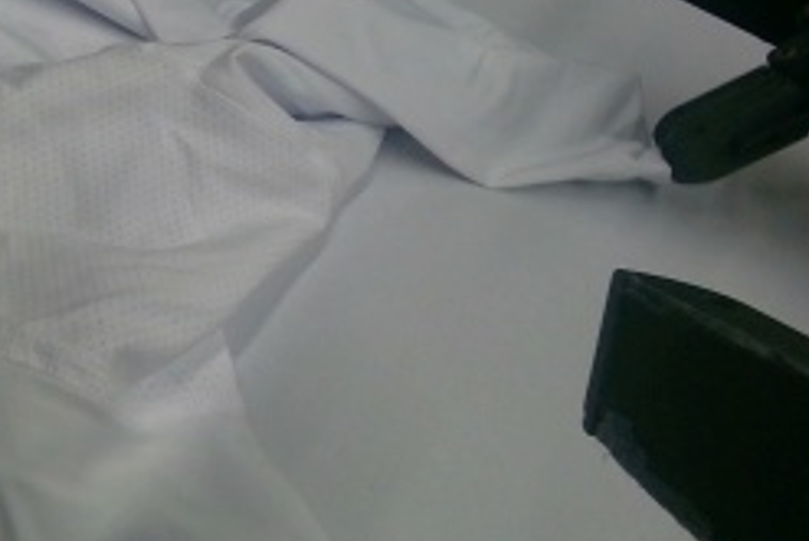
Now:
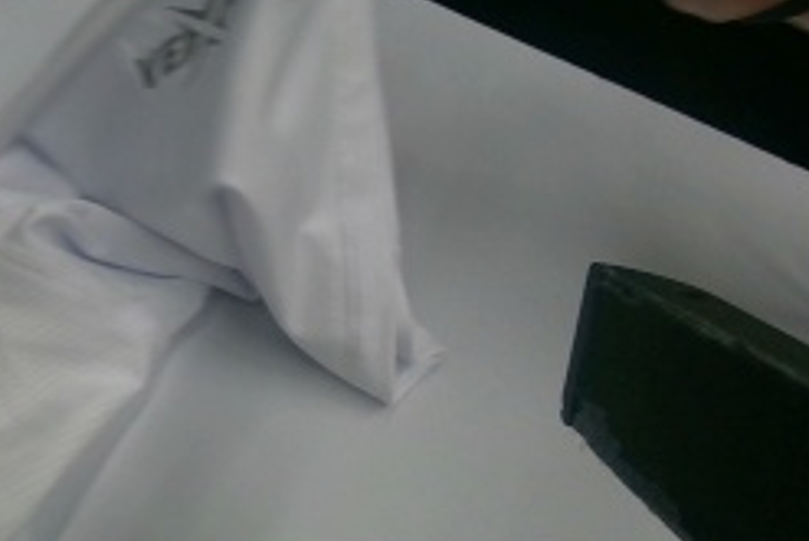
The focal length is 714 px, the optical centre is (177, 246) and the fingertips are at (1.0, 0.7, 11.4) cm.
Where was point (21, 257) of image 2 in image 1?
[225, 86]
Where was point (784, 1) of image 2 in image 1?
out of view
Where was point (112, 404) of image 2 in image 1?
[302, 233]
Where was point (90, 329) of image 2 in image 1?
[281, 165]
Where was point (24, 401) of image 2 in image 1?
[218, 221]
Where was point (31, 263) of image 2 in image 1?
[233, 93]
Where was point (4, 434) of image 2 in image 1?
[203, 243]
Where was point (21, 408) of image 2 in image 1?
[216, 226]
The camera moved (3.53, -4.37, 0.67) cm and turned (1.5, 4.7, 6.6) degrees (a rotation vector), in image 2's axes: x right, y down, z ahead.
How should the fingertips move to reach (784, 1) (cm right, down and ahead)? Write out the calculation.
In image 1: out of view, so can't triangulate
Depth ≈ 20.7 cm
Right of the camera ≈ 17.8 cm
Down from the camera ≈ -7.2 cm
From the fingertips = (right, down, depth) − fingertips = (17.8, -7.2, 20.7) − (1.0, 0.7, 11.4) = (16.8, -7.9, 9.3) cm
Would the fingertips close on that exact spot? no
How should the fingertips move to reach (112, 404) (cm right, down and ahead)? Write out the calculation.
In image 1: (302, 233)
Lens distortion: small
Without the rotation = (302, 233) rotated by (-1.5, -4.7, -6.6) degrees = (241, 241)
Parallax in y = 241 − 404 = -163 px
Pixels from centre = 241 − 246 = -5 px
Depth = (focal length × move down − pixels from centre × move ahead) / parallax = (714 × (-4.37) − (-5) × 0.67) / (-163) = (-3120.18 − (-3.35)) / (-163) = -3116.83 / (-163) = 19.1 cm
Right of the camera = (x − centre x) × depth / focal length = (112 − 177) × 19.1 / 714 = -1.7 cm
Down from the camera = (y − centre y) × depth / focal length = (404 − 246) × 19.1 / 714 = 4.2 cm
From the fingertips = (right, down, depth) − fingertips = (-1.7, 4.2, 19.1) − (1.0, 0.7, 11.4) = (-2.7, 3.5, 7.7) cm
Would the fingertips close on that exact spot? no
